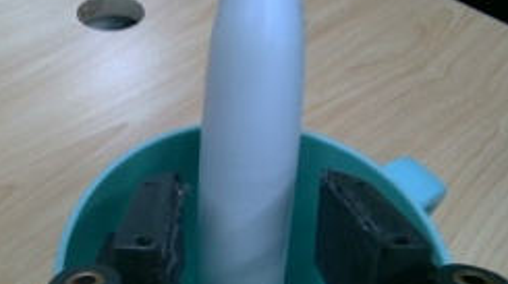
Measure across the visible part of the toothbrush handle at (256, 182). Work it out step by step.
Actual size: about 2.0 cm
Edges: (199, 178), (294, 186)
Size in the image = sqrt((294 - 199)^2 + (186 - 178)^2) = 95 px
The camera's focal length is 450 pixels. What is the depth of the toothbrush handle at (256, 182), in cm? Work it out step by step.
Distance = focal length * actual size / size in the image = 450 * 2.0 / 95 = 9.5 cm
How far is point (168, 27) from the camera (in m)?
0.327
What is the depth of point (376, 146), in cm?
26.5
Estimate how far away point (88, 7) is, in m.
0.336
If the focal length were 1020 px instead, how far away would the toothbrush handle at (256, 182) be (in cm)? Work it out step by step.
Distance = focal length * actual size / size in the image = 1020 * 2.0 / 95 = 21.5 cm
